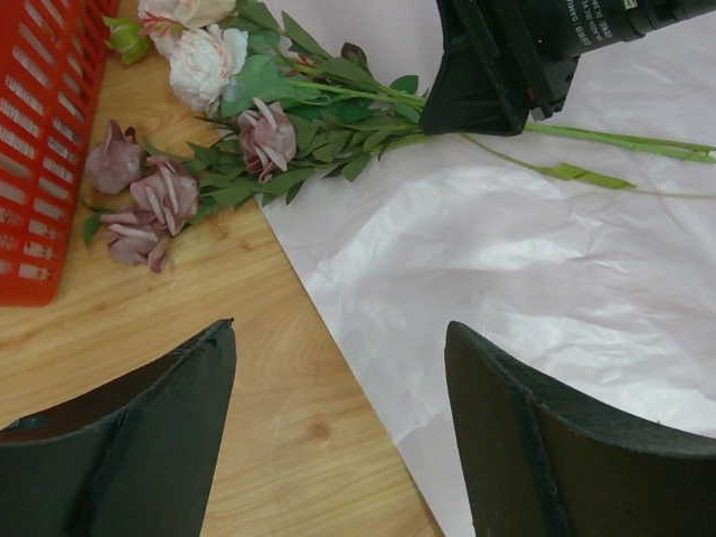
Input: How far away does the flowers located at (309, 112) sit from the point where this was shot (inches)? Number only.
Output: 13.6
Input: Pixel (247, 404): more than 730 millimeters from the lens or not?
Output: No.
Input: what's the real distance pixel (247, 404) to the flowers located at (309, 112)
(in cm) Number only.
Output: 21.0
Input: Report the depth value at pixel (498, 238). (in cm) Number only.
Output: 35.6
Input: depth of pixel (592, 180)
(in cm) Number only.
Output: 36.4
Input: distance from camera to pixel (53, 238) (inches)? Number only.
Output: 12.7
